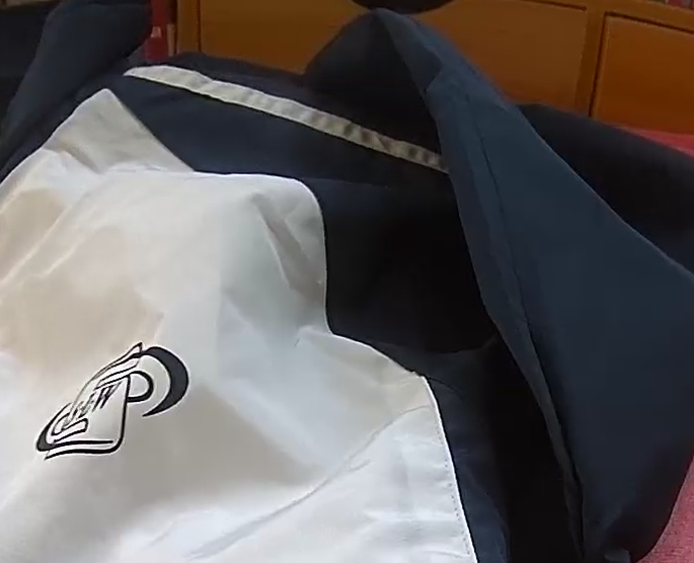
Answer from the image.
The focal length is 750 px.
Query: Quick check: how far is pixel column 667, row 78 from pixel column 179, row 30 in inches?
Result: 12.0 inches
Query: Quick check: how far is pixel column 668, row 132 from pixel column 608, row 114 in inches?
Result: 1.8 inches
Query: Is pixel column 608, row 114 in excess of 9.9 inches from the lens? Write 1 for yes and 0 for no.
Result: 1
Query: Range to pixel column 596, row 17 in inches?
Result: 16.9 inches
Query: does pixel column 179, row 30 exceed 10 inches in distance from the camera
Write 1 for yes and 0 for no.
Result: 1
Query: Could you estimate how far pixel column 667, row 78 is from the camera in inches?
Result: 17.4 inches
